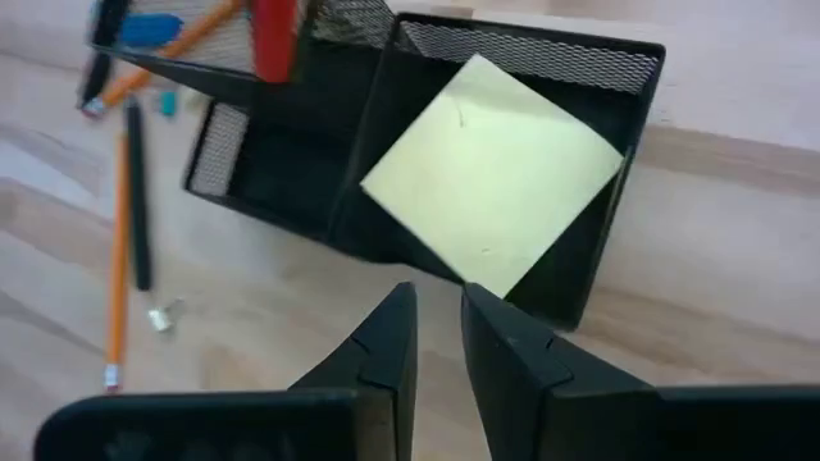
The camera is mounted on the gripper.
- hand-cam up/down offset from the tool axis to the organizer at x=291, y=142 (inches): 0.7 up
- lateral gap from the jaws to the black pen at x=141, y=247 (inches): 7.5 left
- the organizer at x=291, y=142 offset left or right of the jaws (inches): 3.1 left
- forward reach from the fingertips to the black pen at x=141, y=247 (inches): 6.3
